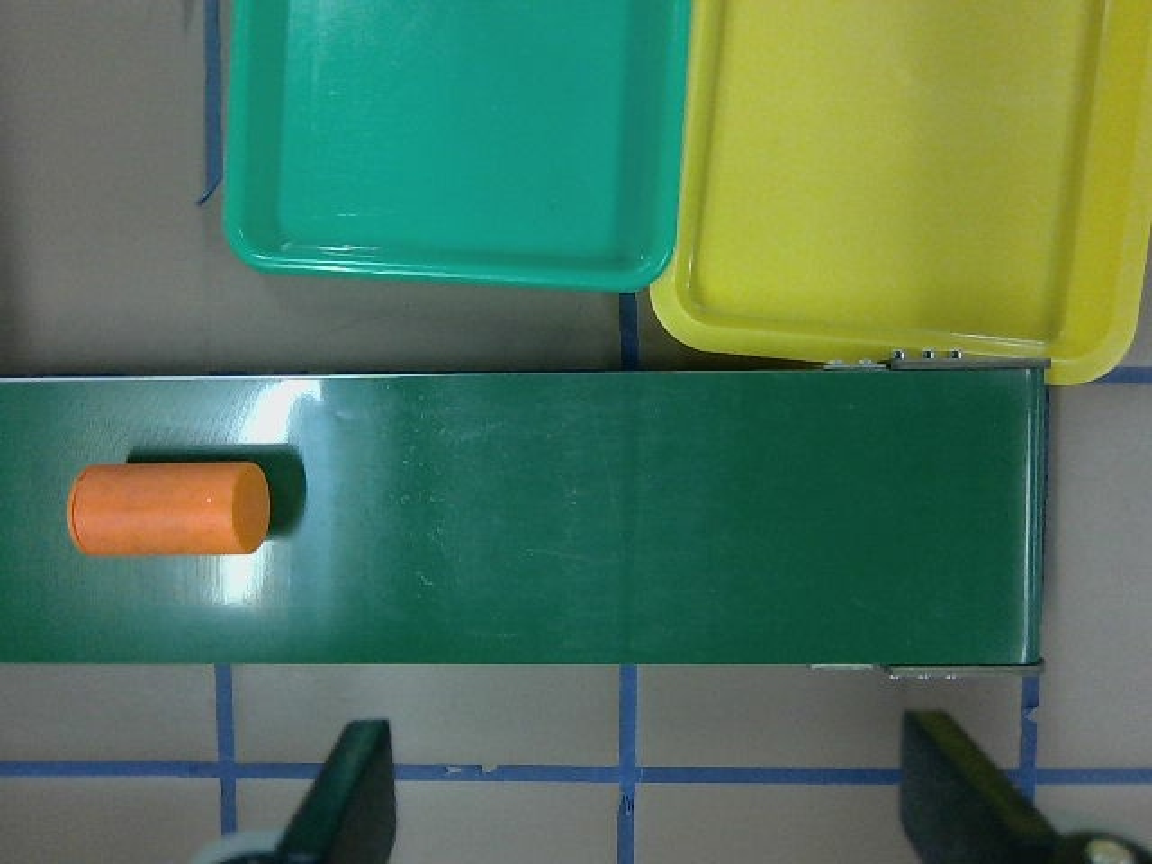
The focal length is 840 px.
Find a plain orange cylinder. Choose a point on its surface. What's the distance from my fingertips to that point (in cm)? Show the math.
Where the fingertips would meet: pixel (641, 733), depth ~ 16.0 cm
Plain orange cylinder: pixel (141, 508), depth ~ 40.1 cm
Ahead = object depth - fingertip depth = 40.1 - 16.0 = 24.1 cm
Right of the fingertips ~ -22.2 cm
Down from the fingertips ~ -2.1 cm
Total distance = sqrt(ahead**2 + right**2 + down**2) = sqrt(24.1**2 + (-22.2)**2 + (-2.1)**2) = 32.8 cm
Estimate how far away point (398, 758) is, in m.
0.506
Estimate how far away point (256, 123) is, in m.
0.466
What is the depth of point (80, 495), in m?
0.408
